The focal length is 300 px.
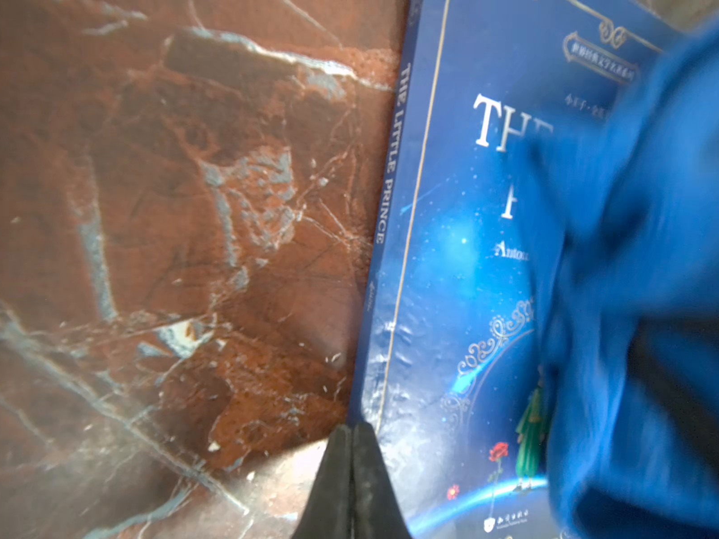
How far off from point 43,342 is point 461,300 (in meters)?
0.118

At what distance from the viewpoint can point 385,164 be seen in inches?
3.75

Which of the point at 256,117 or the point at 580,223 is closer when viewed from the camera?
the point at 256,117

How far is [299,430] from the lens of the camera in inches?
3.83

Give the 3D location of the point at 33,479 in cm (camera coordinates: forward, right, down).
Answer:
(7.3, -8.1, 4.9)

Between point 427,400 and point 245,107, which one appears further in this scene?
point 427,400

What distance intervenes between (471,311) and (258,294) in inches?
2.88

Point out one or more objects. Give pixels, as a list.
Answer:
- blue cloth [670,280]

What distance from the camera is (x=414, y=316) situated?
101 millimetres

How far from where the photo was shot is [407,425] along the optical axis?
106mm

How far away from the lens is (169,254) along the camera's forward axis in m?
0.078

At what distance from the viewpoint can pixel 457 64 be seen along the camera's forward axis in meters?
0.096

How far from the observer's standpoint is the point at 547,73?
0.355 feet

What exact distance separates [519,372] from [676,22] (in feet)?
0.519

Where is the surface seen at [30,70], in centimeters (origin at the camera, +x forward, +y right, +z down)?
(6.3, -7.1, -4.1)

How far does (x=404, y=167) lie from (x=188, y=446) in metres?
0.100

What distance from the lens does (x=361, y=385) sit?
9.8 cm
